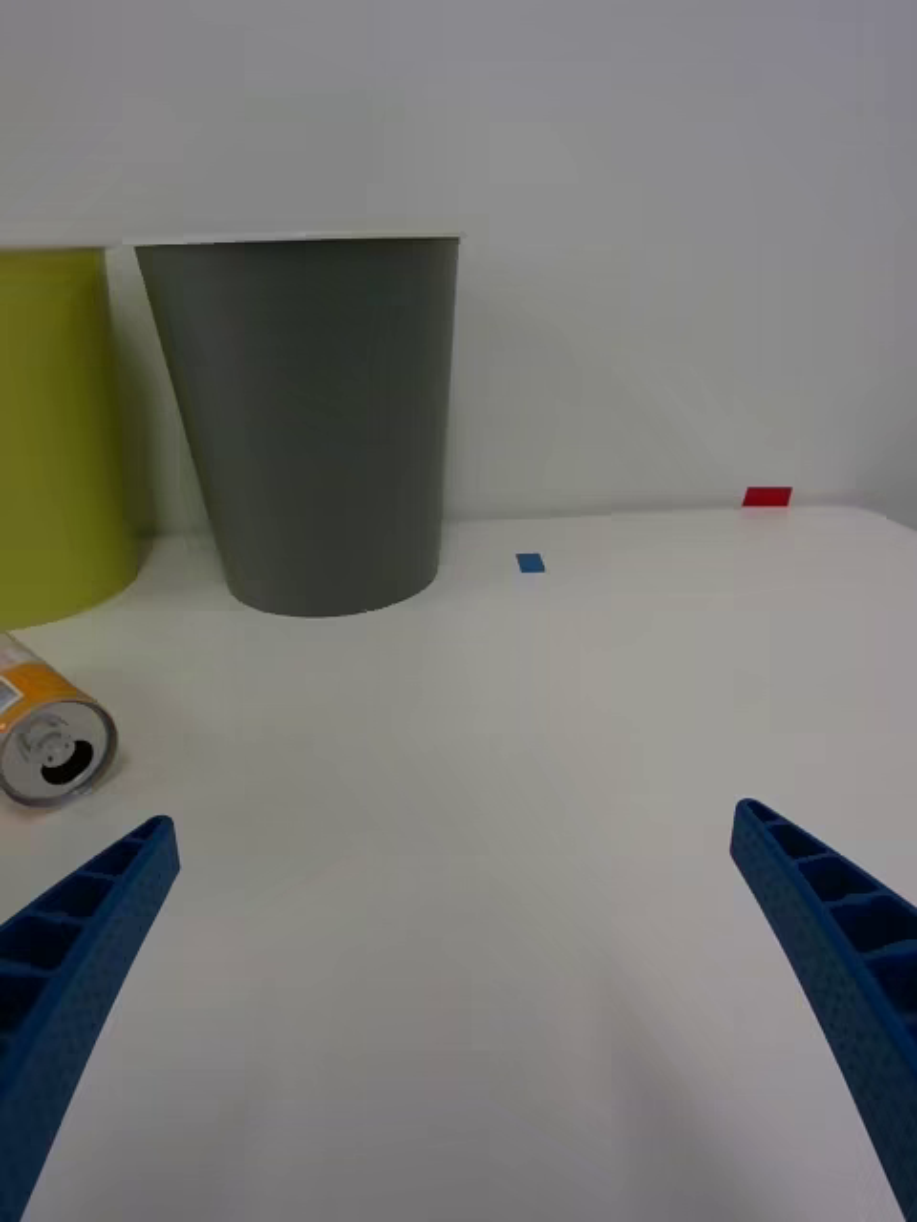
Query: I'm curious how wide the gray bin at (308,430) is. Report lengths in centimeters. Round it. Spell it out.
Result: seventeen centimetres
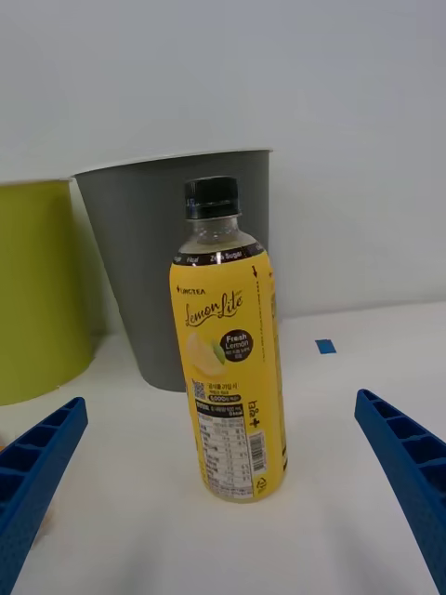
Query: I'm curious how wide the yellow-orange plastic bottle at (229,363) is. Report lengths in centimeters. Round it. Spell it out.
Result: six centimetres
